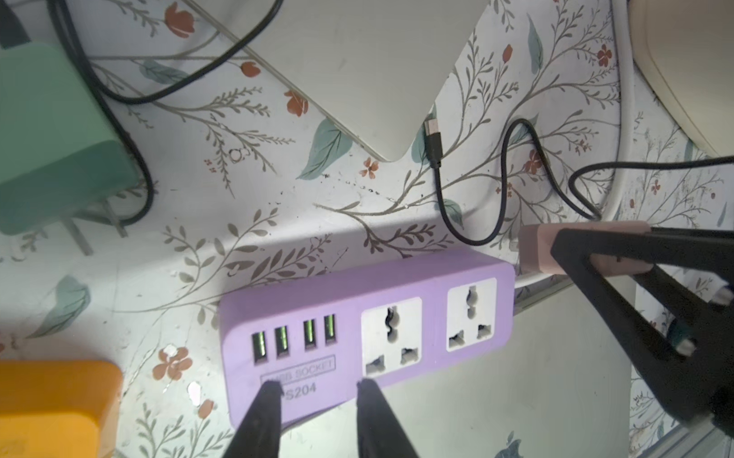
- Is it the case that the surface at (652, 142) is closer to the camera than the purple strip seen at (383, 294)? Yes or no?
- no
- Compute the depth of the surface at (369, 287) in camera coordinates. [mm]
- 143 mm
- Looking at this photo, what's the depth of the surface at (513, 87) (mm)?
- 190 mm
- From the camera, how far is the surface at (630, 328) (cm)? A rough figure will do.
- 15 cm
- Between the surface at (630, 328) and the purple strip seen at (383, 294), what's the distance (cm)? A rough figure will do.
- 11 cm
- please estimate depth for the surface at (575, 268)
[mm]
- 168 mm
